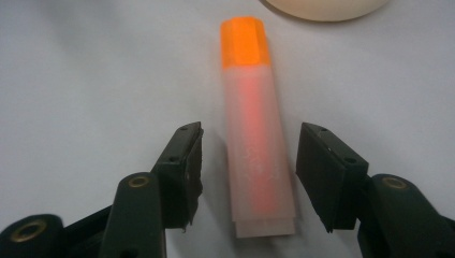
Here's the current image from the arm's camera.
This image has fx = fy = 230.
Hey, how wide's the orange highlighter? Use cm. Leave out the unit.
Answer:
2.5
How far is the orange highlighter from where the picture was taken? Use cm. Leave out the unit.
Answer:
10.5
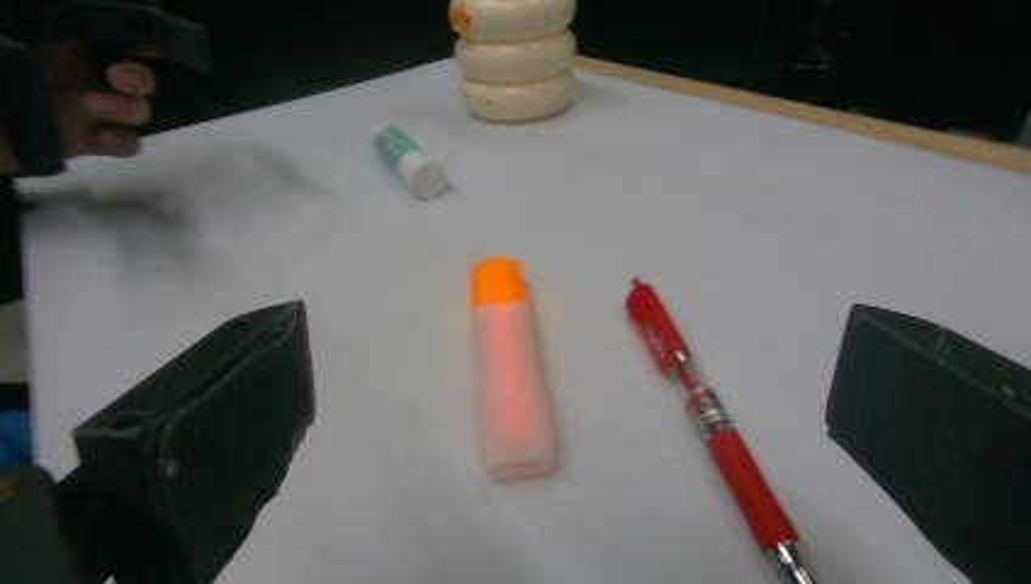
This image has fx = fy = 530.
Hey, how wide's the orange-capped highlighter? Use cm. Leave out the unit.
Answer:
2.7
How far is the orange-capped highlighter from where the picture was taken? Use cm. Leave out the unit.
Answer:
20.3
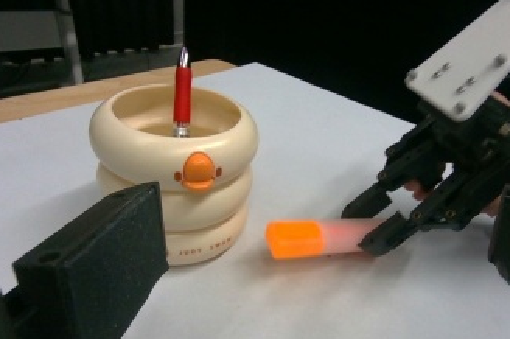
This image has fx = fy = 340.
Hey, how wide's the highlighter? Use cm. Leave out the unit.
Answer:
2.4
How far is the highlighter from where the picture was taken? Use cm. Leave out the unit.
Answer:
23.6
